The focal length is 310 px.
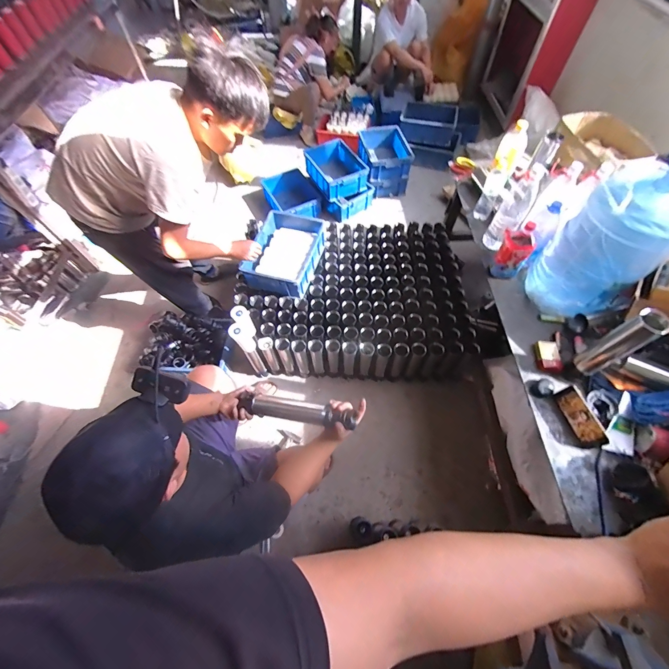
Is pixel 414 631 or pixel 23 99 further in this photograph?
pixel 23 99

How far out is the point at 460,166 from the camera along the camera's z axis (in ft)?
5.023

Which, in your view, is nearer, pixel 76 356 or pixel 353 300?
pixel 353 300

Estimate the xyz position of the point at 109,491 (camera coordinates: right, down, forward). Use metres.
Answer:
(-0.354, 0.248, 0.494)

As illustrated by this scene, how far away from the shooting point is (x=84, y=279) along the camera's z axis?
6.691ft

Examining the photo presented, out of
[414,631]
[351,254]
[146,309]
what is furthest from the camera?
[146,309]

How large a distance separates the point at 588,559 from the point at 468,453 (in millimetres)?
1246

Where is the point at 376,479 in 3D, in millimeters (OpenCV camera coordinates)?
(187, 648, 1408)

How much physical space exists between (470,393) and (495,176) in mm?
950

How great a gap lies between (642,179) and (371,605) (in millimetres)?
1160

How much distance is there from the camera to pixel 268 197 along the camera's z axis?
246.5 cm

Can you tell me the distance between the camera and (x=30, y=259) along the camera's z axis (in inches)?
74.39

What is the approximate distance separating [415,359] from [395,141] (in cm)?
191.2

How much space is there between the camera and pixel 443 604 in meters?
0.233

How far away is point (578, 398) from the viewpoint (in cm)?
88.0

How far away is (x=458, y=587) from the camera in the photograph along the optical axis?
0.235 metres

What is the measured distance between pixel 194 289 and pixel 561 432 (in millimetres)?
1591

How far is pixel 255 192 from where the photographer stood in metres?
2.500

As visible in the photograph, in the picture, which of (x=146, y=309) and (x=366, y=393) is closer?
(x=366, y=393)

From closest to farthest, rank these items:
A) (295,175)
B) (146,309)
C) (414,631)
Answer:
1. (414,631)
2. (146,309)
3. (295,175)

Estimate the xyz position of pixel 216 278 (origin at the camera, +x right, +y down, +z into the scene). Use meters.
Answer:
(-0.766, -0.365, 2.033)

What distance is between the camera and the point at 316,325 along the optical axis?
1.480 m

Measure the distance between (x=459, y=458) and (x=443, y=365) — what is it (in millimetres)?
430
